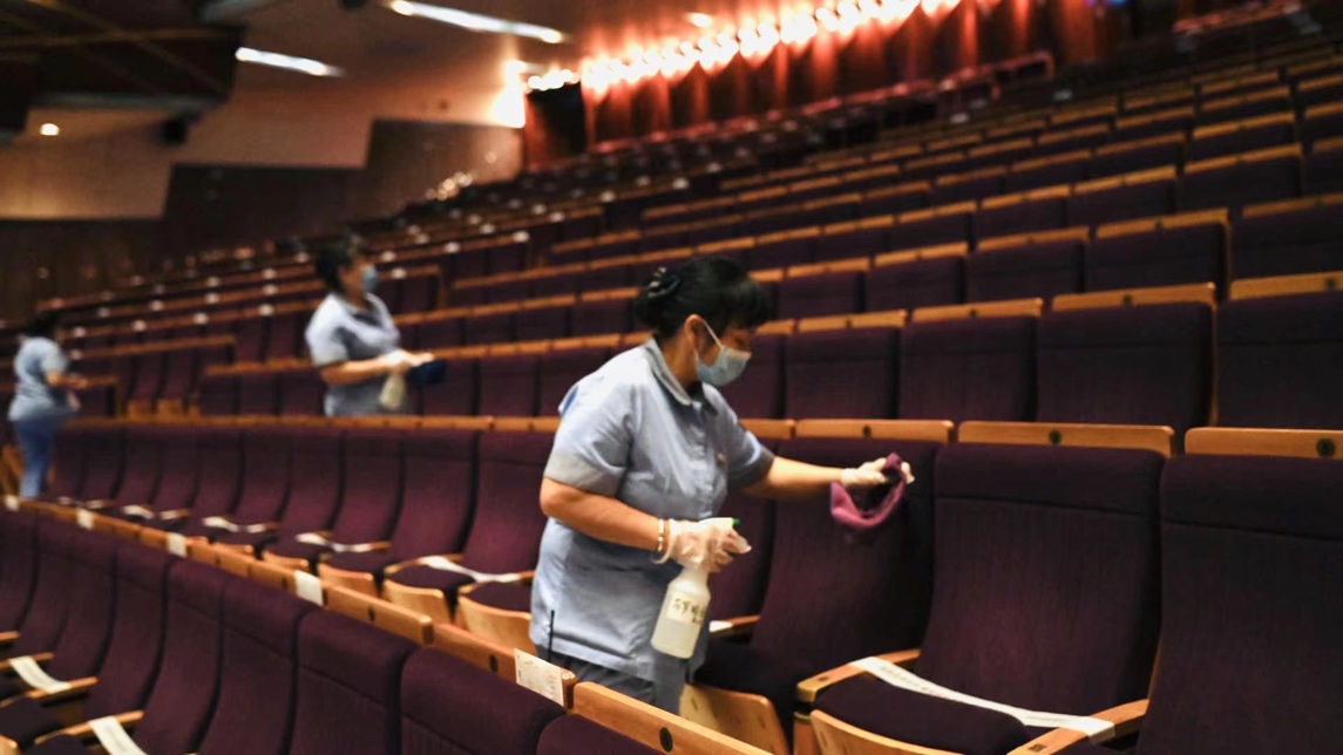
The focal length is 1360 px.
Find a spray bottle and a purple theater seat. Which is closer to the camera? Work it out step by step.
Spray bottle: at (684, 611), depth ≈ 244.7 cm
Purple theater seat: at (823, 599), depth ≈ 305.2 cm
Comparison: 244.7 < 305.2
Closer to the camera: spray bottle
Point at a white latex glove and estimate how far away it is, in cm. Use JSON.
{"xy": [704, 543], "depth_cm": 243.6}
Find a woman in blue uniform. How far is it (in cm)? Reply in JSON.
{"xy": [656, 480], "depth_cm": 256.7}
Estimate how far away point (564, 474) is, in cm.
248.2
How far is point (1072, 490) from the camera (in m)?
2.62
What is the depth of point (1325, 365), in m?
3.06
